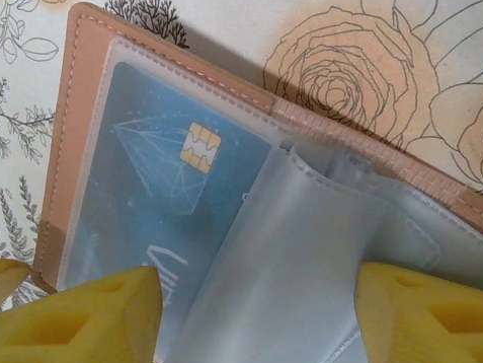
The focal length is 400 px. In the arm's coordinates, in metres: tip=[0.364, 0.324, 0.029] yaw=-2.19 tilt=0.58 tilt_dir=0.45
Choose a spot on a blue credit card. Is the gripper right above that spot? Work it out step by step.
Blue credit card: at (175, 166)
Where the gripper would land: (261, 284)
Error right in the image ≈ -0.023 m
Error up in the image ≈ 0.025 m
Image right, in the arm's axes = (cos(yaw), sin(yaw)) = (cos(-2.19), sin(-2.19)) = (-0.580, -0.814)
Image up, in the arm's axes = (-sin(yaw), cos(yaw)) = (0.814, -0.580)
Move = error right × image right + error up × image up = -0.023 × (-0.580, -0.814) + 0.025 × (0.814, -0.580) = (0.034, 0.004) m
New position = tip + move = (0.364, 0.324) + (0.034, 0.004) = (0.398, 0.328) m
Length of the move = √(0.034² + 0.004²) = 0.034 m
Lined up (within 0.02 m)? 0.034 ≥ 0.02, so no
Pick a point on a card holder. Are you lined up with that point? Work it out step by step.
Card holder: at (393, 210)
Where the gripper would land: (261, 284)
Error right in the image ≈ 0.029 m
Error up in the image ≈ 0.020 m
Image right, in the arm's axes = (cos(yaw), sin(yaw)) = (cos(-2.19), sin(-2.19)) = (-0.580, -0.814)
Image up, in the arm's axes = (-sin(yaw), cos(yaw)) = (0.814, -0.580)
Move = error right × image right + error up × image up = 0.029 × (-0.580, -0.814) + 0.020 × (0.814, -0.580) = (-0.001, -0.035) m
New position = tip + move = (0.364, 0.324) + (-0.001, -0.035) = (0.363, 0.289) m
Length of the move = √((-0.001)² + (-0.035)²) = 0.035 m
Lined up (within 0.02 m)? 0.035 ≥ 0.02, so no
